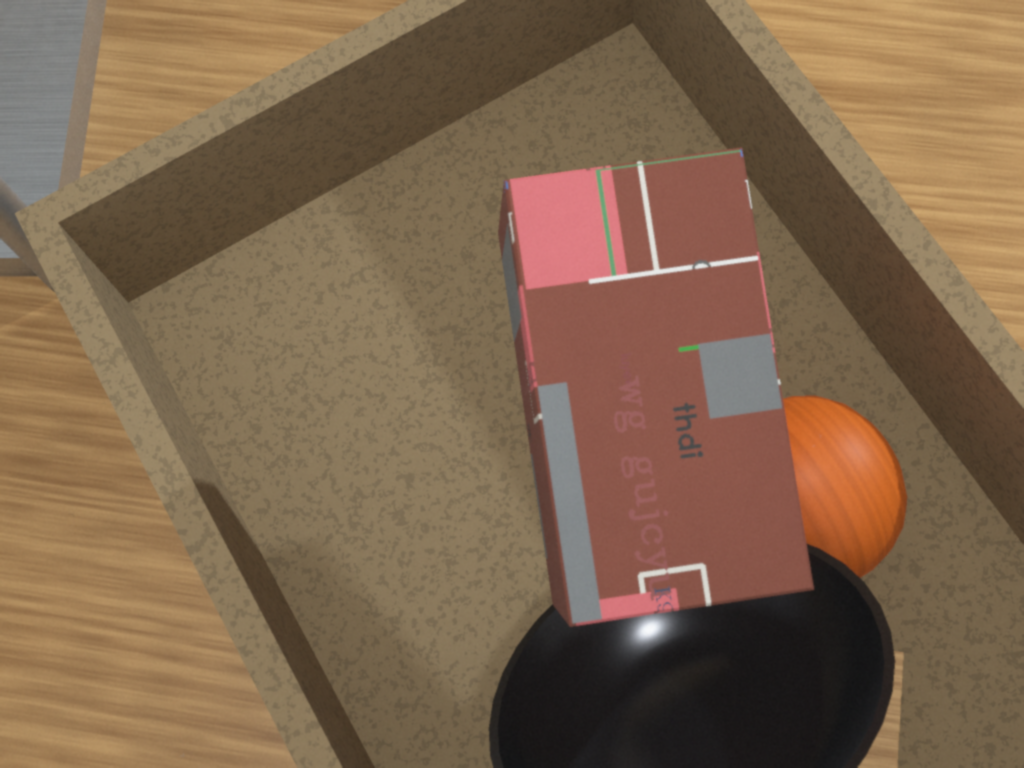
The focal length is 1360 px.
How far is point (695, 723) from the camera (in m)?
0.419
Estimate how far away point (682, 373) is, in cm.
36.6
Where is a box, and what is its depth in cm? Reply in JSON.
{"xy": [651, 388], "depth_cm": 36.5}
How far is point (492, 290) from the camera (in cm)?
53.0
